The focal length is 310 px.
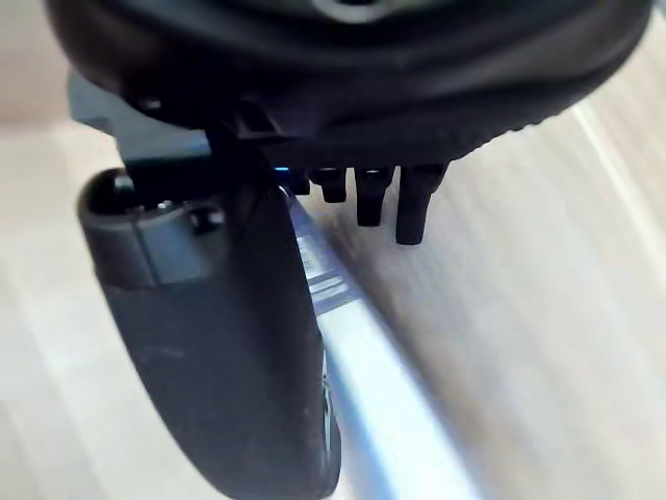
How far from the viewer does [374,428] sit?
0.340 ft

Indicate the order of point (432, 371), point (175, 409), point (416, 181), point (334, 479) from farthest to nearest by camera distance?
point (432, 371), point (416, 181), point (334, 479), point (175, 409)

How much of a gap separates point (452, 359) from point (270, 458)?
115mm

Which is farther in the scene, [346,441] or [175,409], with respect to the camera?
[346,441]

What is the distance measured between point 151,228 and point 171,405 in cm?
3.6

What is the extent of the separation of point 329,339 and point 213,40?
0.087 meters

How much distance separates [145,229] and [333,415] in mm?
78

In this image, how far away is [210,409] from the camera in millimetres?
61

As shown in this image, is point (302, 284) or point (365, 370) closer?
point (302, 284)

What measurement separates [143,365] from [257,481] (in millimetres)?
39

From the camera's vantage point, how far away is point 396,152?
0.205ft

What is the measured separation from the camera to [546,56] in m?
0.044

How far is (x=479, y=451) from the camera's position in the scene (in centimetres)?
15.4

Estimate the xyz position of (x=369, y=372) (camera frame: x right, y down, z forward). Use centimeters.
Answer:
(1.0, 4.0, 10.6)

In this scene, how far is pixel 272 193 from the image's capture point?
0.208ft

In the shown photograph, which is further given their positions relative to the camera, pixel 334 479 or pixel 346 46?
pixel 334 479

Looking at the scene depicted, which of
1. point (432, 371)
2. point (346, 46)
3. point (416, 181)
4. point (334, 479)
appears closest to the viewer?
point (346, 46)

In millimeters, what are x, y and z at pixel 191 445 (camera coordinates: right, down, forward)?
(-31, 40, 65)

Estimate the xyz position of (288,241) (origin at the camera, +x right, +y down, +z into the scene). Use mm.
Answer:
(-11, -3, 71)

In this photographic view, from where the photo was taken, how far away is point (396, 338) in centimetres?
16.7

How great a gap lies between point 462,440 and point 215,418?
13.9cm

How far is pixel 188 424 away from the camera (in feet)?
0.205

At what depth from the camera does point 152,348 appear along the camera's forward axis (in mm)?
55
